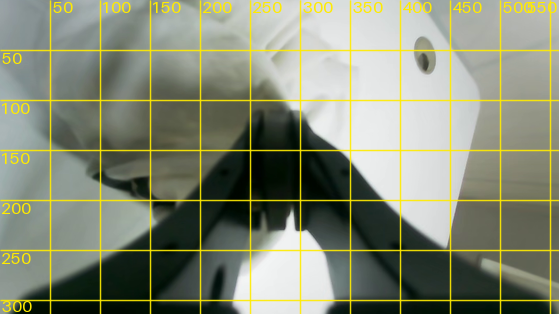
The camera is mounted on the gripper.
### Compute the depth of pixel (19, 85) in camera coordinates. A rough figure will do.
213 mm

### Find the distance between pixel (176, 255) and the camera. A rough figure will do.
58 mm

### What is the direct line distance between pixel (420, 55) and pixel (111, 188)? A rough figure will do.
534 mm

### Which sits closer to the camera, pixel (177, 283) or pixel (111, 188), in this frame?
Pixel (177, 283)

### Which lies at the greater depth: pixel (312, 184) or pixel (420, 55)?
Pixel (420, 55)

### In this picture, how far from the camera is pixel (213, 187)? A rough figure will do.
79 mm

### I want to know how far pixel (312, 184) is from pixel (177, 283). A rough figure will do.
51 mm

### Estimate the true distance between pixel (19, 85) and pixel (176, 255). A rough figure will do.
245 mm

